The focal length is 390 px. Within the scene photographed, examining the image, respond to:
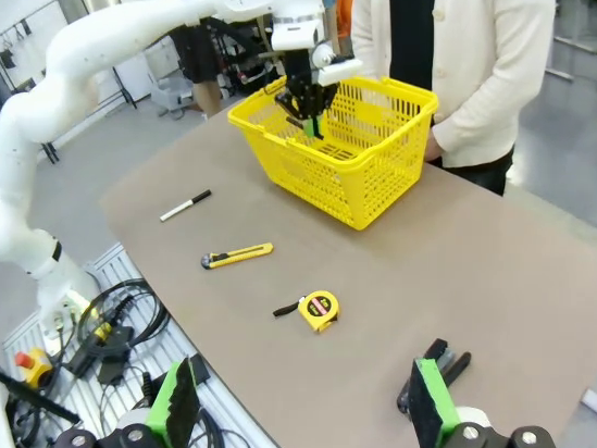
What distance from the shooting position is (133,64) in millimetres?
3719

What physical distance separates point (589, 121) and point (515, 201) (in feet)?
3.85

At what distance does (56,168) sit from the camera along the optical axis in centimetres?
342.1

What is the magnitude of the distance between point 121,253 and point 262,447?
2.333ft

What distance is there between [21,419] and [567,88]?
12.222 ft

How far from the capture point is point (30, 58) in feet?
9.99

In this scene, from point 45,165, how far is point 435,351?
14.097 ft

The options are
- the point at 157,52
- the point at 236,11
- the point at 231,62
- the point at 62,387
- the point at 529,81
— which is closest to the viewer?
the point at 236,11

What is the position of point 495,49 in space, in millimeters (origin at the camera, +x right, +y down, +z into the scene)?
(380, -343, 648)

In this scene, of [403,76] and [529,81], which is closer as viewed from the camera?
[529,81]

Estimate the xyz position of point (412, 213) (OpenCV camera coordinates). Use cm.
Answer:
(21.5, -2.1, 72.3)

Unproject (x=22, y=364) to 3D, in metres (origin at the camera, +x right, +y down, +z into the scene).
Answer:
(-0.663, 0.327, 0.735)

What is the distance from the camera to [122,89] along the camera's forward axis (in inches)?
151.49

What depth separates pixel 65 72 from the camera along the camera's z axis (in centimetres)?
54.4

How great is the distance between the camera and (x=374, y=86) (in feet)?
2.44

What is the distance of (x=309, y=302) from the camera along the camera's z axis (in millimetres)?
618

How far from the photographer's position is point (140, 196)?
0.99m

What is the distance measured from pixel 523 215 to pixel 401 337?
0.34m

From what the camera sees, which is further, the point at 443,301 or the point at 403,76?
the point at 403,76

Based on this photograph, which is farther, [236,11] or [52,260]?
[52,260]

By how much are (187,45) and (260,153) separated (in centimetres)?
208.5

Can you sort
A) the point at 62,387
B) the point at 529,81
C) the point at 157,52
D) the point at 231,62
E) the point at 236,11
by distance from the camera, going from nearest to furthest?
the point at 236,11, the point at 529,81, the point at 62,387, the point at 231,62, the point at 157,52

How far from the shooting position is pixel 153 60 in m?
3.76
